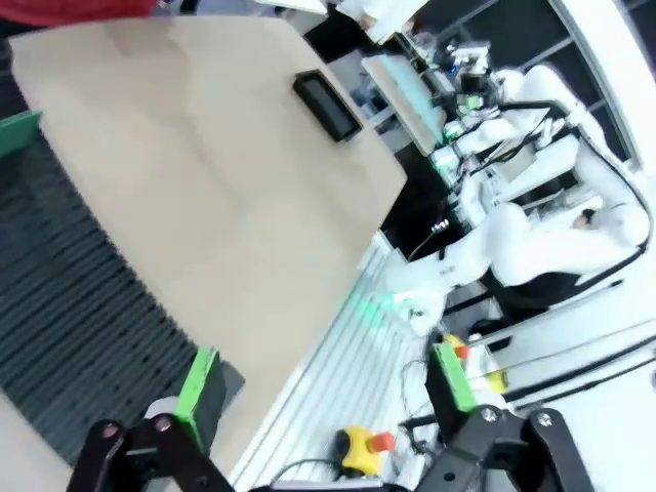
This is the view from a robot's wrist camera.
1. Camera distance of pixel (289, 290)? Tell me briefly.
Maybe 506 millimetres.
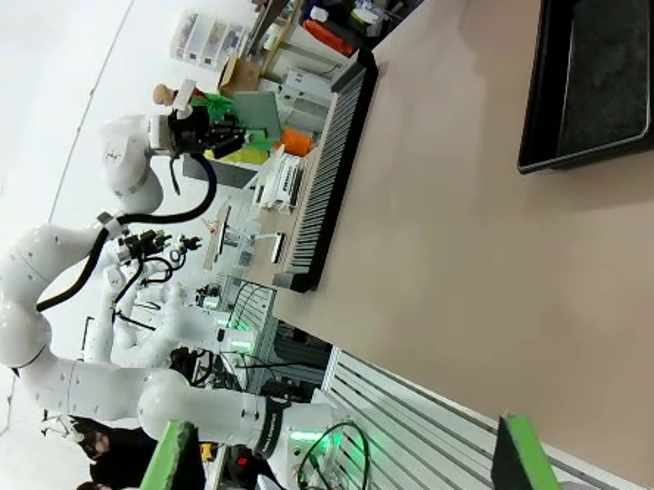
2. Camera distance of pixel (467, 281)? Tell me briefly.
Maybe 481 millimetres.
